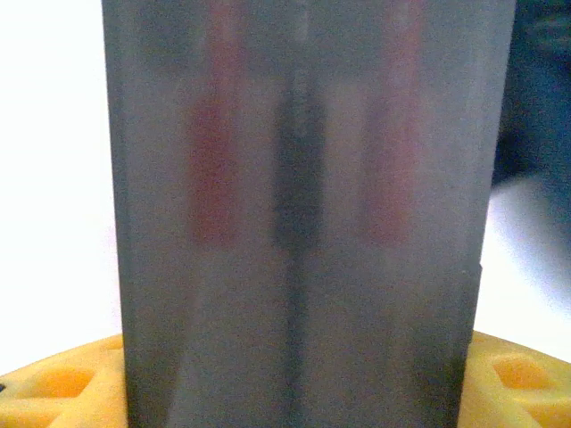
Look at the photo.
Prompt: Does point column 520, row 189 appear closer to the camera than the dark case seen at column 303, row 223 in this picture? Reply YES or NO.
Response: NO

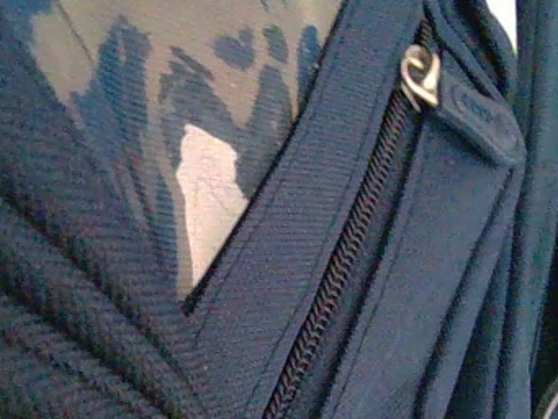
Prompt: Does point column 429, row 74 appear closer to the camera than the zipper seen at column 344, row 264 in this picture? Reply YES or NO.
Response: NO

